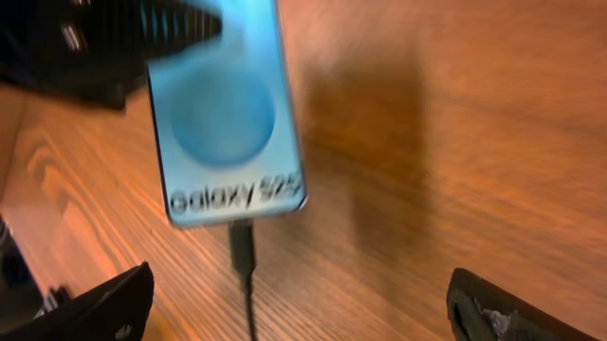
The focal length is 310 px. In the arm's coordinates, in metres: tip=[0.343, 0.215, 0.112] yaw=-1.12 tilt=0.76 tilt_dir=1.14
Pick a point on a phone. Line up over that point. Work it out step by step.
Phone: at (220, 95)
Going straight down, the gripper lands at: (400, 245)
Offset right in the picture: about -0.055 m
Offset up in the picture: about 0.077 m
Picture right, in the arm's axes = (cos(yaw), sin(yaw)) = (cos(-1.12), sin(-1.12)) = (0.436, -0.900)
Picture up, in the arm's axes = (-sin(yaw), cos(yaw)) = (0.900, 0.436)
Move = offset right * picture right + offset up * picture up = -0.055 * (0.436, -0.900) + 0.077 * (0.900, 0.436) = (0.045, 0.083) m
New position = tip + move = (0.343, 0.215) + (0.045, 0.083) = (0.388, 0.298) m
Length of the move = sqrt(0.045^2 + 0.083^2) = 0.094 m
Already lined up (within 0.02 m)? 0.094 >= 0.02, so no
